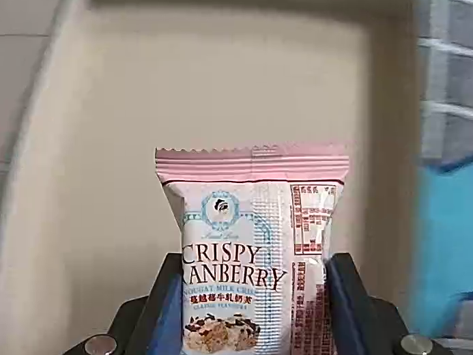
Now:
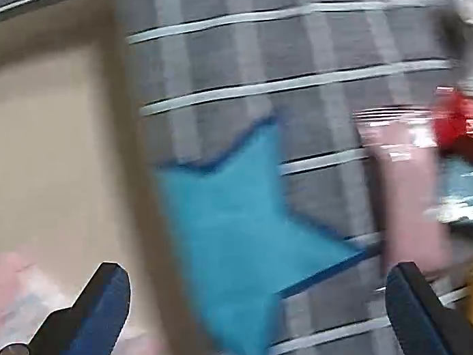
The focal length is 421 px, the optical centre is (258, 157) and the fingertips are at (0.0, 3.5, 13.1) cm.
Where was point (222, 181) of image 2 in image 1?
[451, 185]
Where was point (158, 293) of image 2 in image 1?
[360, 259]
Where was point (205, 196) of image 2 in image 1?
[436, 192]
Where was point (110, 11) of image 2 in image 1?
[401, 8]
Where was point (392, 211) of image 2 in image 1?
out of view
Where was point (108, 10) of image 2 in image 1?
[400, 7]
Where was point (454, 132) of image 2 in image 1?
out of view
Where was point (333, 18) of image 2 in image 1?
out of view
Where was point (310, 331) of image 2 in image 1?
[471, 336]
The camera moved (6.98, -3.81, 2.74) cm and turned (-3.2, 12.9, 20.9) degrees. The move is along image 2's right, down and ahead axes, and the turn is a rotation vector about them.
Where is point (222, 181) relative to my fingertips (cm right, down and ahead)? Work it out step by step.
Same point in image 1: (451, 185)
Lens distortion: too large to triangulate
Depth ≈ 20.3 cm
Right of the camera = (x − centre x) × depth ÷ focal length = (222 − 258) × 20.3 ÷ 421 = -1.7 cm
Down from the camera = (y − centre y) × depth ÷ focal length = (181 − 157) × 20.3 ÷ 421 = 1.2 cm
Offset = (right, down, depth) − fingertips = (-1.7, 1.2, 20.3) − (0.0, 3.5, 13.1) = (-1.7, -2.3, 7.2) cm
Between the fingers? no
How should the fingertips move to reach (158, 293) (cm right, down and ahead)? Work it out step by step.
Same point in image 1: (360, 259)
Lens distortion: too large to triangulate
Depth ≈ 18.5 cm
Right of the camera ≈ -4.7 cm
Down from the camera ≈ 6.3 cm
Offset = (right, down, depth) − fingertips = (-4.7, 6.3, 18.5) − (0.0, 3.5, 13.1) = (-4.7, 2.8, 5.4) cm
Between the fingers? no
